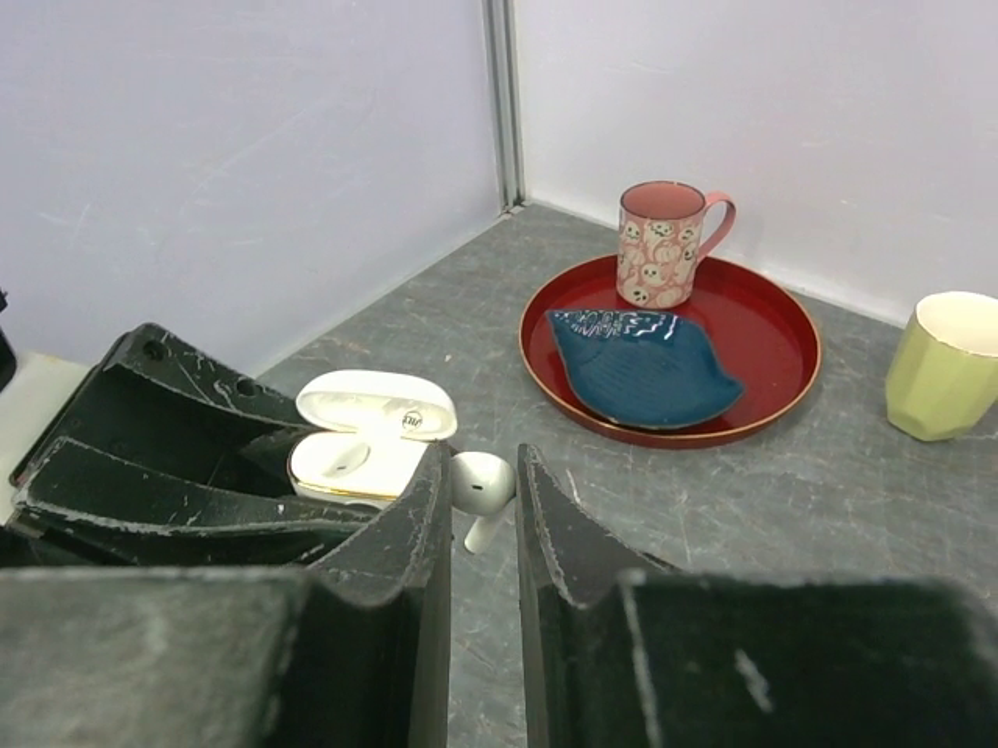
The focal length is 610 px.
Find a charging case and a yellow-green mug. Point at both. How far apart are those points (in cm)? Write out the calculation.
Charging case: pixel (379, 416), depth ≈ 20.4 cm
Yellow-green mug: pixel (944, 370), depth ≈ 46.9 cm
Difference in the image plane ≈ 38.8 cm
Depth difference = 46.9 - 20.4 = 26.5 cm
Distance = √(difference in the image plane² + depth difference²) = √(38.8² + 26.5²) = 47.0 cm
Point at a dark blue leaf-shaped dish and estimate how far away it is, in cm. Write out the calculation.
Location: (643, 370)
Opposite edges: (566, 370), (722, 370)
Size in the image = 722 - 566 = 156 px
Physical size ≈ 14.6 cm
Distance from the camera = focal length × physical size / size in the image = 610 × 14.6 / 156 = 57.1 cm
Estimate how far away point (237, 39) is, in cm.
58.8
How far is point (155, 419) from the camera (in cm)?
21.1
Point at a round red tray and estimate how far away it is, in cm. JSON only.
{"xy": [767, 343], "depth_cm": 64.0}
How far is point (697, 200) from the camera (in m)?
0.633
